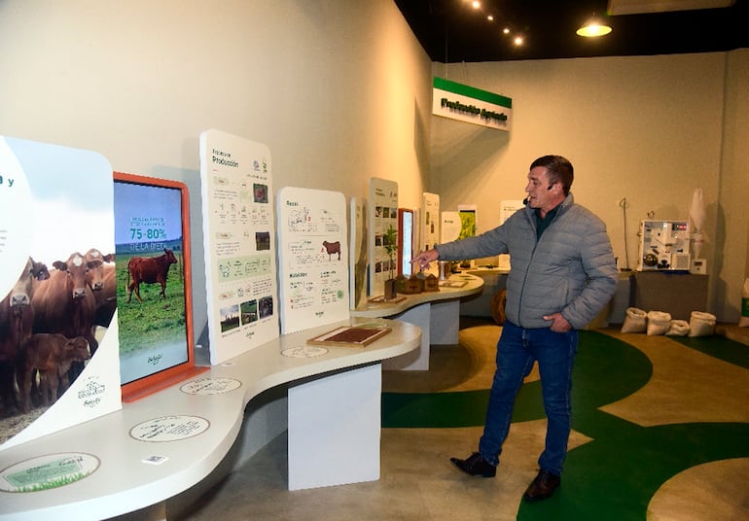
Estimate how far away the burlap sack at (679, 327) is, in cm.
652.0
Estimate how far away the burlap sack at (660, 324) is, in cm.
655.9
